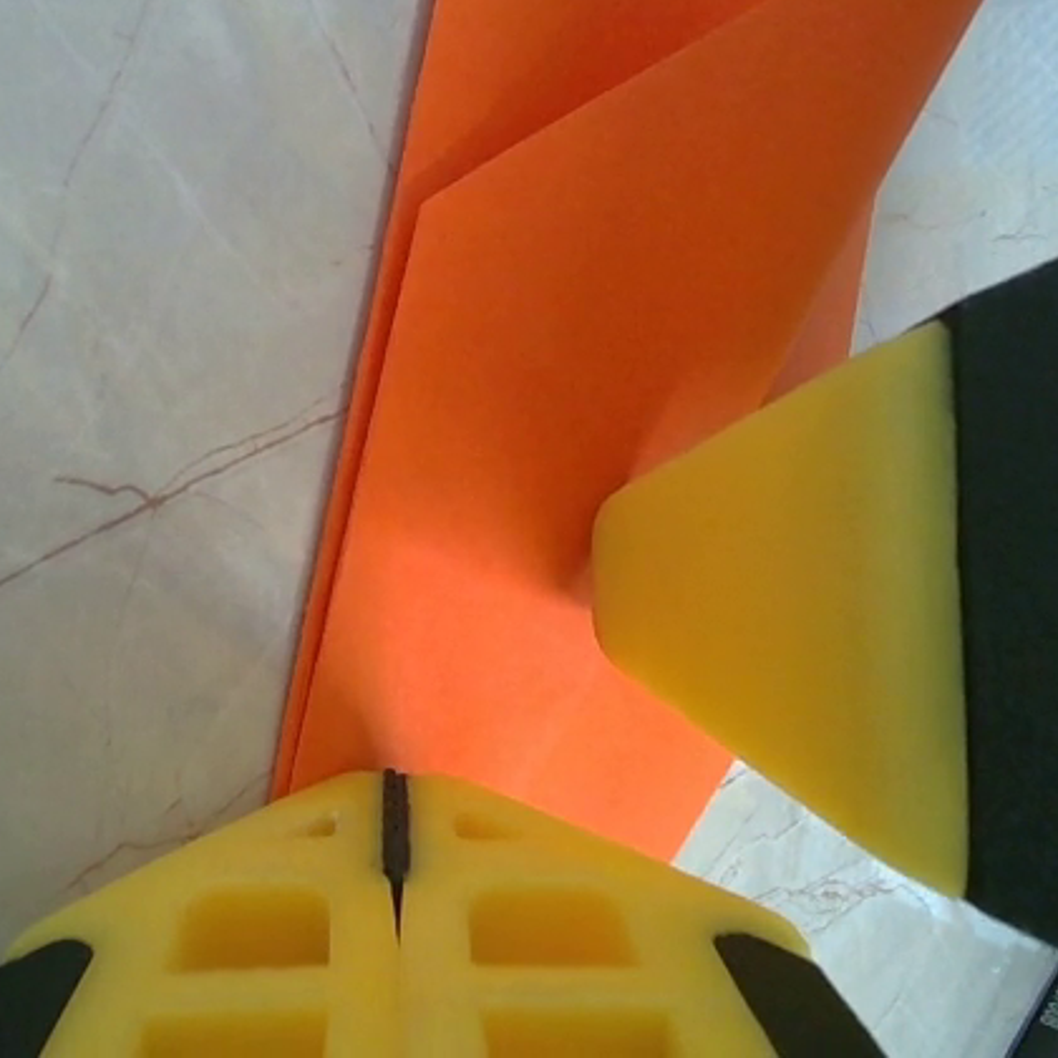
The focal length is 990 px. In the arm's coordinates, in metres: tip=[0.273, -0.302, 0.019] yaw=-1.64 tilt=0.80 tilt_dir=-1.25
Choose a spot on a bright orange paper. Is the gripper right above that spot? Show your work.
Bright orange paper: pixel (691, 44)
Spot straight below the gripper: (368, 815)
Error right in the image ≈ 0.040 m
Error up in the image ≈ 0.076 m
Image right, in the arm's axes = (cos(yaw), sin(yaw)) = (cos(-1.64), sin(-1.64)) = (-0.069, -0.998)
Image up, in the arm's axes = (-sin(yaw), cos(yaw)) = (0.998, -0.069)
Move = error right × image right + error up × image up = 0.040 × (-0.069, -0.998) + 0.076 × (0.998, -0.069) = (0.073, -0.045) m
Goal = tip + move = (0.273, -0.302) + (0.073, -0.045) = (0.346, -0.347) m
Length of the move = √(0.073² + (-0.045)²) = 0.086 m
Lined up (within 0.02 m)? 0.086 ≥ 0.02, so no
